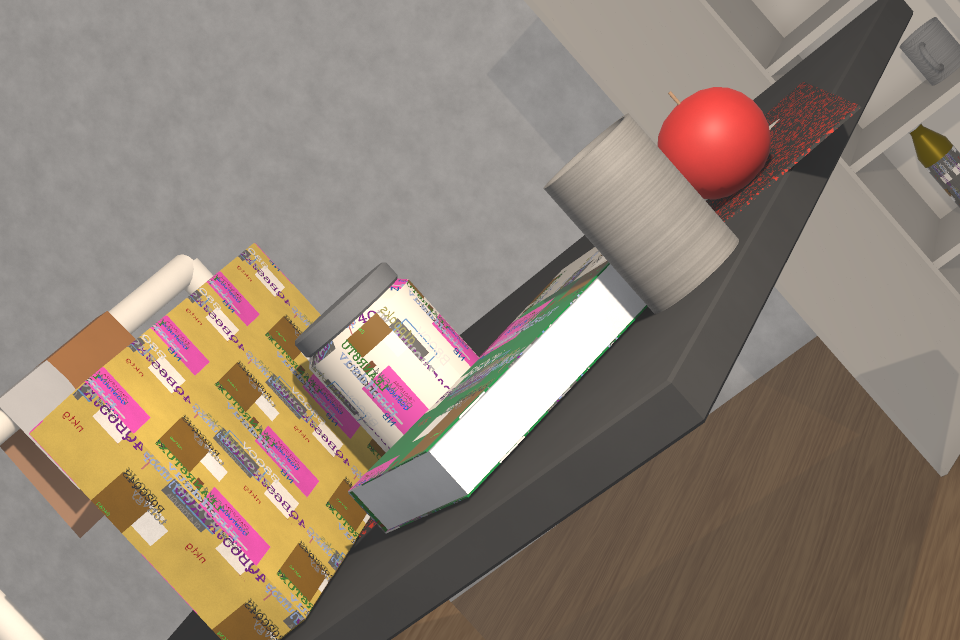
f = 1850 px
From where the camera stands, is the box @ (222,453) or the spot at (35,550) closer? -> the box @ (222,453)
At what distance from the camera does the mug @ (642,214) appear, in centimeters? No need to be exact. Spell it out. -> one hundred four centimetres
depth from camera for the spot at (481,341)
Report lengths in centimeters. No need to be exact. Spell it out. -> one hundred sixty-two centimetres
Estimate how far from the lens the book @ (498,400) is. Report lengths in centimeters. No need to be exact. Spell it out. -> one hundred five centimetres
